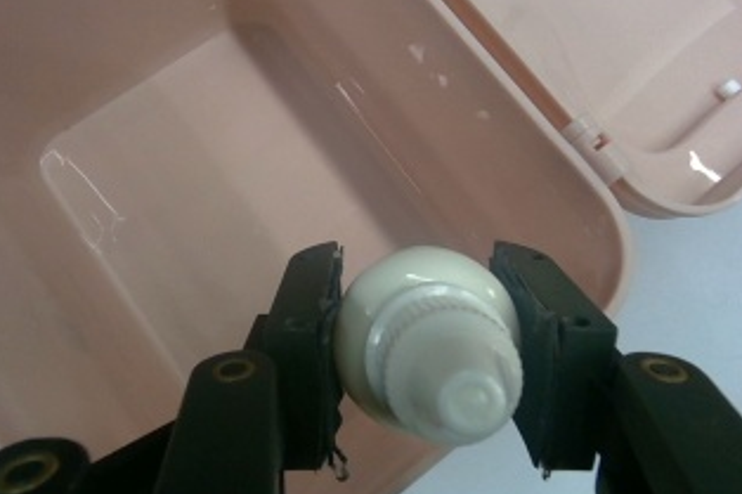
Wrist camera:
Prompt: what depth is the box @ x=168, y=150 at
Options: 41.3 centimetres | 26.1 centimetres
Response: 26.1 centimetres

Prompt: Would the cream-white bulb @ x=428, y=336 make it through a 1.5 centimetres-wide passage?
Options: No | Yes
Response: No

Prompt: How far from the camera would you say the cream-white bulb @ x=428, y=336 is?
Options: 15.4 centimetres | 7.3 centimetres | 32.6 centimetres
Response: 7.3 centimetres

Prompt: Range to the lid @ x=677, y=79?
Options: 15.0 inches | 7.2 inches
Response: 7.2 inches

